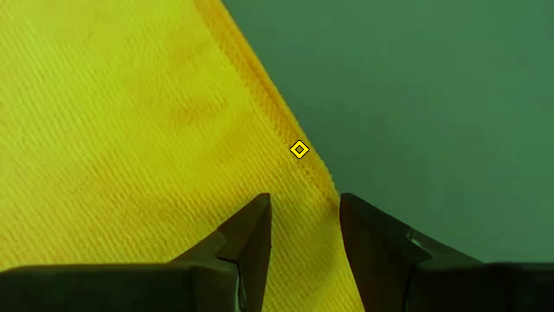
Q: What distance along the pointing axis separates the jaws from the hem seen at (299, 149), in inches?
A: 0.7 in
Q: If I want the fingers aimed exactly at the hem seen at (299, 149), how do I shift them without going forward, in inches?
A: Left 0.1 in / up 0.7 in
